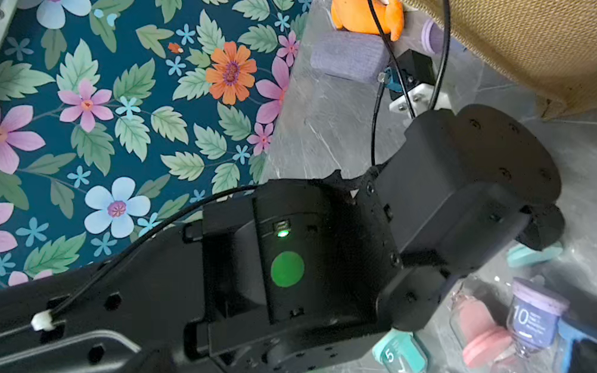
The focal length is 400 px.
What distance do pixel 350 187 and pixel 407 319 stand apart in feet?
0.208

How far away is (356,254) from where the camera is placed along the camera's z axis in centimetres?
18.2

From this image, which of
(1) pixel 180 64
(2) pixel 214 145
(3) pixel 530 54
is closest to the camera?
(3) pixel 530 54

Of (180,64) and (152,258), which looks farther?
(180,64)

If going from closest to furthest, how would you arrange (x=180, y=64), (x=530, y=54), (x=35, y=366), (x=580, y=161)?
(x=35, y=366) → (x=530, y=54) → (x=580, y=161) → (x=180, y=64)

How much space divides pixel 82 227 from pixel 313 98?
1.272 feet

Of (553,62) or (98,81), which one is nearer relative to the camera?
(553,62)

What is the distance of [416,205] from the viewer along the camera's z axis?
15.7 centimetres

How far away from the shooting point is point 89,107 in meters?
0.626

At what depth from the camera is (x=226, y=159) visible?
0.756 meters

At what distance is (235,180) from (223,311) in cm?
60.0

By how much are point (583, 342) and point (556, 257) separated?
0.273 metres

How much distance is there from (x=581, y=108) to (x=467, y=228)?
0.246 metres

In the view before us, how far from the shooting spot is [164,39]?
0.656 meters

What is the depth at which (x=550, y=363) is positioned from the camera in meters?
0.304

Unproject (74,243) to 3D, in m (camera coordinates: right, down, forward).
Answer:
(-0.322, 0.072, 0.657)

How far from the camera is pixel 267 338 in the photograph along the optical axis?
0.546ft

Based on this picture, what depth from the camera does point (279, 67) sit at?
77.1 cm

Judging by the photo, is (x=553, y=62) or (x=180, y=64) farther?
(x=180, y=64)

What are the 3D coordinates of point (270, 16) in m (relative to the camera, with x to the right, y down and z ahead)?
(-0.049, -0.300, 0.739)

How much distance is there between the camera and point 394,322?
180 millimetres

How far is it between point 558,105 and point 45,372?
1.229ft

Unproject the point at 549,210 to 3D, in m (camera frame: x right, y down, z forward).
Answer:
(0.108, 0.010, 0.161)
